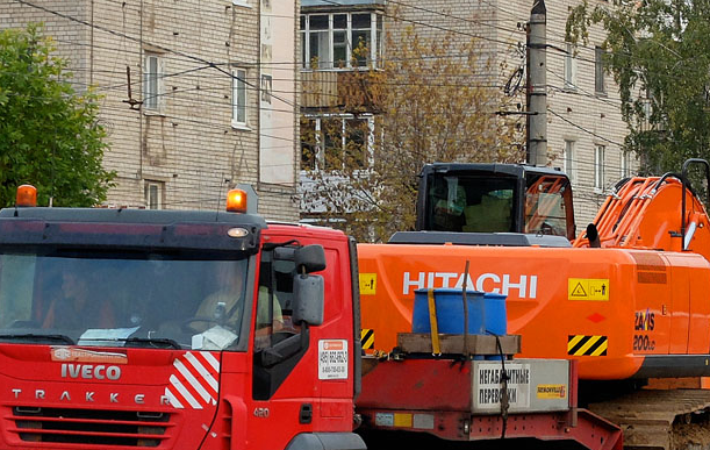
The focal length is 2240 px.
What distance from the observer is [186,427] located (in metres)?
14.6

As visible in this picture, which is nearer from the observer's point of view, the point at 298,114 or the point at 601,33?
the point at 298,114

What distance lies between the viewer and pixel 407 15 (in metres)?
64.7

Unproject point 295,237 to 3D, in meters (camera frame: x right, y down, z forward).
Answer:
(-0.41, 0.09, 15.56)

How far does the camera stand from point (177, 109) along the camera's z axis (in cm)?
5210

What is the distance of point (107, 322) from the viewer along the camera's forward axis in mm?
14845

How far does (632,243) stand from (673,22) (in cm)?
3830

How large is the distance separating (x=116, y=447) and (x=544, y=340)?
212 inches

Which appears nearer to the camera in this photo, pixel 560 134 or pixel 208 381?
pixel 208 381

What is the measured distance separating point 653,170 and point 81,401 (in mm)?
44194

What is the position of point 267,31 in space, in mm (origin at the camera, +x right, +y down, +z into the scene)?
(-2175, -4807, 55918)

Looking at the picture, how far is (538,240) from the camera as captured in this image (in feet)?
64.7

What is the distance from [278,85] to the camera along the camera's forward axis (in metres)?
56.6

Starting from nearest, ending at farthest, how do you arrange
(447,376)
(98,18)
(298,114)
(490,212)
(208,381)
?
(208,381), (447,376), (490,212), (98,18), (298,114)

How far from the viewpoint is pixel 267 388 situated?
14960 millimetres

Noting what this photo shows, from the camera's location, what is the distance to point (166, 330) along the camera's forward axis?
14.7 meters

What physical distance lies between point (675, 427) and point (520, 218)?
2.59 metres

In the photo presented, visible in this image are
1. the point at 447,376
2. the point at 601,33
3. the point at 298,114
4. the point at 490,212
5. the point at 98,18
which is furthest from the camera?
the point at 601,33

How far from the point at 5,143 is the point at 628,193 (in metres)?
21.2

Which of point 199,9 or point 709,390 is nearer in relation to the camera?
point 709,390

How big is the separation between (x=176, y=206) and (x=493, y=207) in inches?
1201

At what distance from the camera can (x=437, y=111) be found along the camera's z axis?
52920 mm

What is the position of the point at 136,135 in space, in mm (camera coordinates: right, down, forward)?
(-4952, -2029, 50676)
